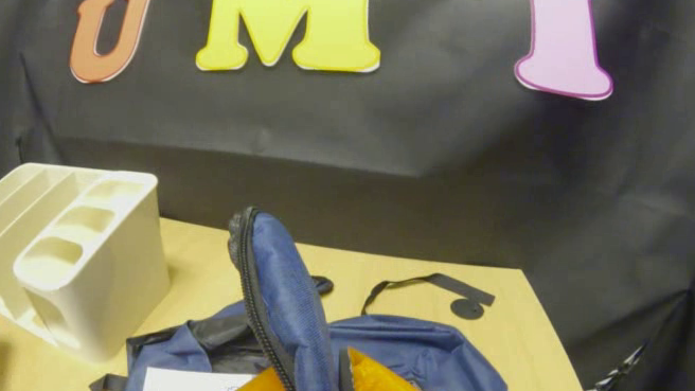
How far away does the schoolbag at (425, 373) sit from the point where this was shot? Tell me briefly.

It's about 12.2 inches away.

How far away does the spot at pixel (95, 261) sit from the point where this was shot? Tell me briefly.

It's about 11.1 inches away.

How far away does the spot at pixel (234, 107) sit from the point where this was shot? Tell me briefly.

It's about 23.7 inches away.

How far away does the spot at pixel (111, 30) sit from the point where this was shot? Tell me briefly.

It's about 22.5 inches away.

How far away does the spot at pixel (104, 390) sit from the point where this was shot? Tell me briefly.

It's about 9.7 inches away.

